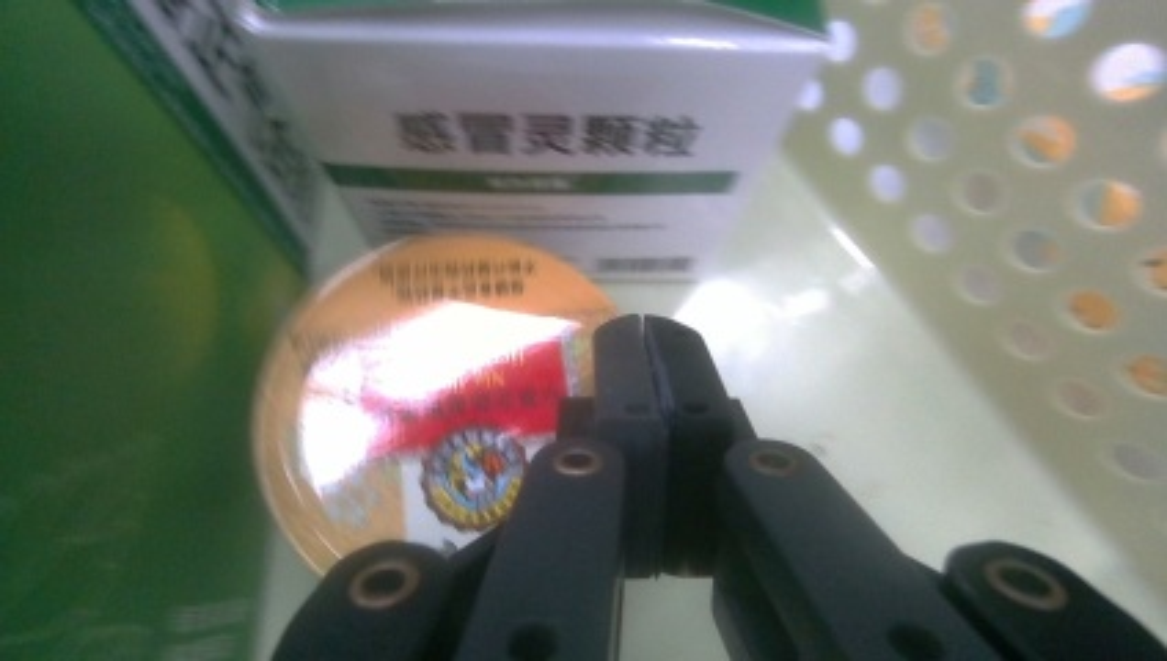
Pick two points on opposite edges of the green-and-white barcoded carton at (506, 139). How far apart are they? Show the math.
Actual size: about 7.4 cm
Edge pixels: (309, 139), (777, 139)
Size in the image = 777 - 309 = 468 px
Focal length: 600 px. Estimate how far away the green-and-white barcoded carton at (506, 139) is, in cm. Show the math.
Depth = focal length * actual size / size in the image = 600 * 7.4 / 468 = 9.5 cm
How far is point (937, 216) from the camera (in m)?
0.130
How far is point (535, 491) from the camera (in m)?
0.065
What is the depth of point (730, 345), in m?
0.144
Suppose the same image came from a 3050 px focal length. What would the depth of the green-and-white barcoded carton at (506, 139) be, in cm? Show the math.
Depth = focal length * actual size / size in the image = 3050 * 7.4 / 468 = 48.2 cm
